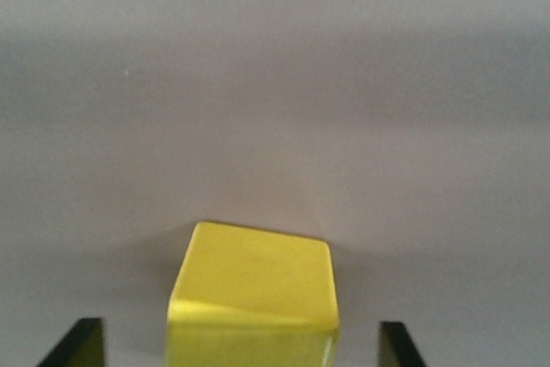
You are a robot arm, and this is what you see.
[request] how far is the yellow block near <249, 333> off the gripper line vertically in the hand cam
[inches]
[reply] up: 0.4 inches
